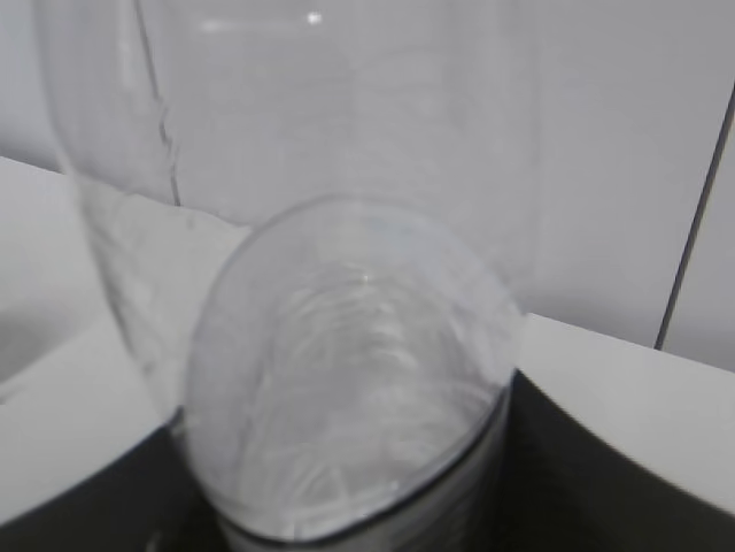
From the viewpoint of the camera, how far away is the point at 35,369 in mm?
346

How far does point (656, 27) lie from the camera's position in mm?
271

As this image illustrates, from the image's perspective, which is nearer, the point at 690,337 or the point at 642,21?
the point at 642,21

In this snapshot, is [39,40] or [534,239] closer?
[534,239]

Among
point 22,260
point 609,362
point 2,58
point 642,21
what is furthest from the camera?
point 2,58

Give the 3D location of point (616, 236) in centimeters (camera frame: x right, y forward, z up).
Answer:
(14.3, 33.0, 1.1)

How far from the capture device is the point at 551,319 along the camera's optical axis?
0.381 m

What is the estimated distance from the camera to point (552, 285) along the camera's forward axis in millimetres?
368

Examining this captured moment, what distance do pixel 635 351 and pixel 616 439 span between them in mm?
73

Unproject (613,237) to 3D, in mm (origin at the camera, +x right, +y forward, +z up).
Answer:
(142, 331, 10)

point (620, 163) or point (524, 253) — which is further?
point (524, 253)

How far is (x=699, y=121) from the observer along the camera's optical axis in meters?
0.281

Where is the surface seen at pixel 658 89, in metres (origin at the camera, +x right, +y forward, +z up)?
(0.144, 0.283, 0.083)

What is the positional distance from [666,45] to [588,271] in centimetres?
13.6

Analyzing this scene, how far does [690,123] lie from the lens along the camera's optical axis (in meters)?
0.284

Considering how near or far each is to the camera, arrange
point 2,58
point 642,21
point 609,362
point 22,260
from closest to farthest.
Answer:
point 642,21 < point 609,362 < point 22,260 < point 2,58

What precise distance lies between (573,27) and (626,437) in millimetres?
209

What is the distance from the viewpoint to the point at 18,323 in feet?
1.262

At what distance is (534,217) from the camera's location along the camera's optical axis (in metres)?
0.348

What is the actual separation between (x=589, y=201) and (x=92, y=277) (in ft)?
1.167

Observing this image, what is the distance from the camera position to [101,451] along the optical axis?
0.957ft

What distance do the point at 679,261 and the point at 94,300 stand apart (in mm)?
381
